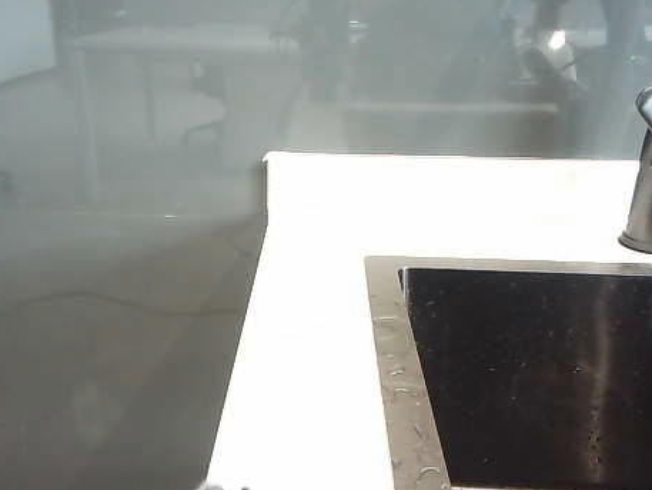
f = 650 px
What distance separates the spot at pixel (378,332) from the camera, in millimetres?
389
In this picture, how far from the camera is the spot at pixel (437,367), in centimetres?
50.6
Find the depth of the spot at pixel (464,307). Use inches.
19.3
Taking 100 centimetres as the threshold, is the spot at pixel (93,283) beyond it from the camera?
nope
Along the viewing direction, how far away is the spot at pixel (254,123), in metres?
0.609
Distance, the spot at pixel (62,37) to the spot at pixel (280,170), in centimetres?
22.9
